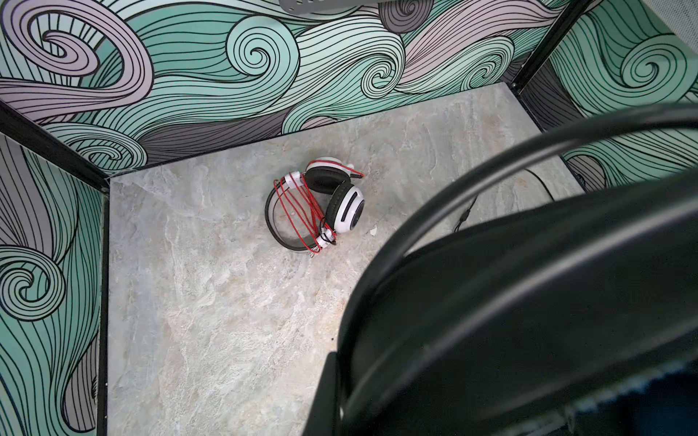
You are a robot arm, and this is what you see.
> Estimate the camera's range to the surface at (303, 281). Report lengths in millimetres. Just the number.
517
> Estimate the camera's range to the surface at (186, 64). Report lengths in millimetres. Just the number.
462
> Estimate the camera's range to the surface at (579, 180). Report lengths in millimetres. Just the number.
690
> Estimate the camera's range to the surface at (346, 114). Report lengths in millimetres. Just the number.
683
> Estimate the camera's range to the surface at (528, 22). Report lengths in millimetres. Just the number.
619
